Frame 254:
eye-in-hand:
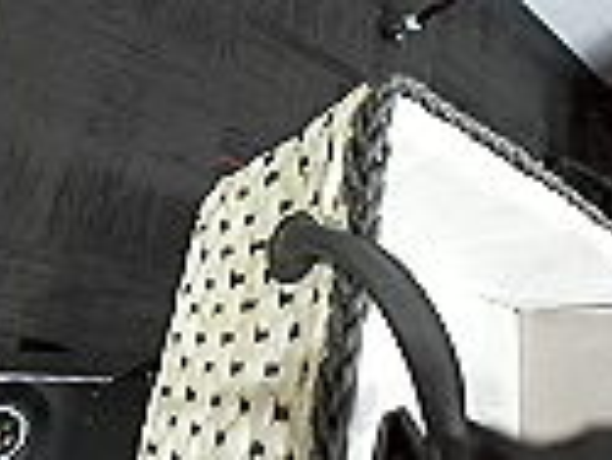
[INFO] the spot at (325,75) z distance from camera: 1.13 m
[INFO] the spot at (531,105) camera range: 1.74 m
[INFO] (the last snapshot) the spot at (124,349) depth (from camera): 0.78 m
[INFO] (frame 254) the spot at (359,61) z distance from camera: 1.21 m
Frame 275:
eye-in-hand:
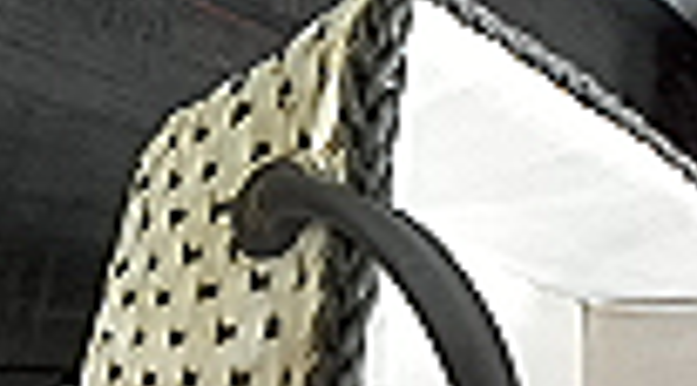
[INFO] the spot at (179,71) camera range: 0.93 m
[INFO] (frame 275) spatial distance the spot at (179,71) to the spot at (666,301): 0.74 m
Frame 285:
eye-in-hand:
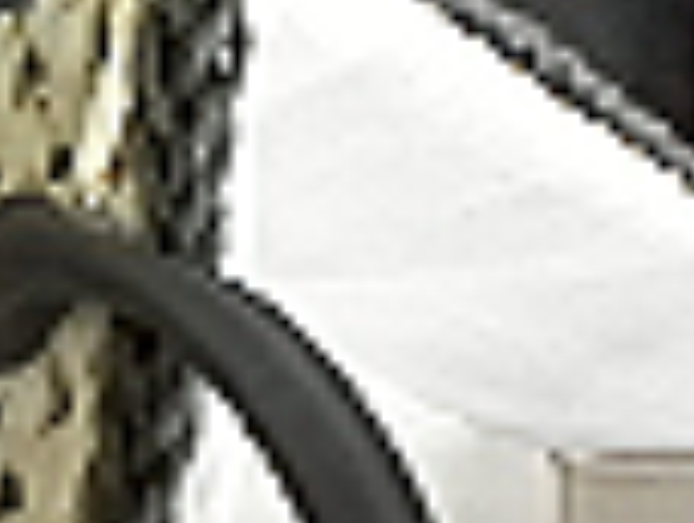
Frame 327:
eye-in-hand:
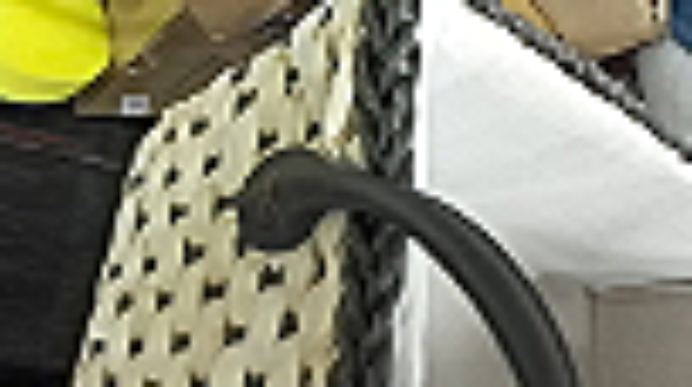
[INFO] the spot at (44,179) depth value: 0.87 m
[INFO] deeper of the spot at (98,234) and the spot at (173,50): The spot at (98,234)
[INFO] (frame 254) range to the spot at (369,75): 1.22 m
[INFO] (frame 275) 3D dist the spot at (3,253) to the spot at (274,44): 0.54 m
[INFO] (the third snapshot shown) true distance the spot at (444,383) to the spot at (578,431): 0.07 m
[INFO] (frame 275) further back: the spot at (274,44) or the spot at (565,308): The spot at (274,44)
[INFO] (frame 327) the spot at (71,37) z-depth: 0.59 m
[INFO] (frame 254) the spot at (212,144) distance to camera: 0.93 m
